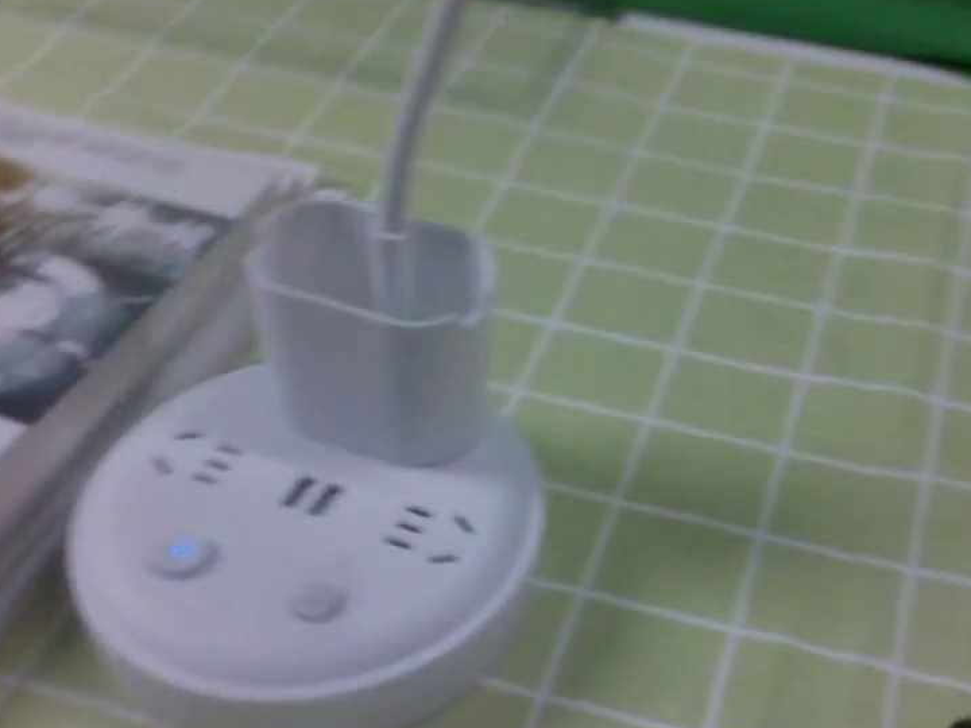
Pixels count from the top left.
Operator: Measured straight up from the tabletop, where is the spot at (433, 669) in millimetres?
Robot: Approx. 22 mm.
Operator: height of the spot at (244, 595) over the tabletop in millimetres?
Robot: Approx. 31 mm.
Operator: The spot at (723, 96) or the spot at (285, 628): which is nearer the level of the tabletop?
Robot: The spot at (723, 96).
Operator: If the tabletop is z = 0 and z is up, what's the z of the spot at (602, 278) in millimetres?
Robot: Approx. 0 mm.
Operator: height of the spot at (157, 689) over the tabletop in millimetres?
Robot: Approx. 18 mm.
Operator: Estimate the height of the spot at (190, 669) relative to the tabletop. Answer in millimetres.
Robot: Approx. 27 mm.
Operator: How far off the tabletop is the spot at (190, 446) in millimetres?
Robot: Approx. 30 mm.
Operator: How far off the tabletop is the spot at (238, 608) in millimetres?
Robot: Approx. 31 mm.
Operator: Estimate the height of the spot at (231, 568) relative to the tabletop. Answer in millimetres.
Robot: Approx. 31 mm.
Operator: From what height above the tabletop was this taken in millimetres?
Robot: Approx. 295 mm.
